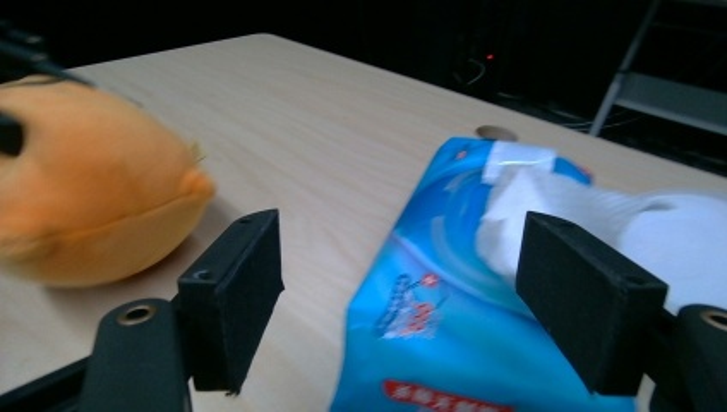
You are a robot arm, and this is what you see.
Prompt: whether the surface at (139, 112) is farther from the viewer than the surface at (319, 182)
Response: no

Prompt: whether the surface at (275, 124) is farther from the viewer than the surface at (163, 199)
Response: yes

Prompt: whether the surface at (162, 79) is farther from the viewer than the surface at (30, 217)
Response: yes

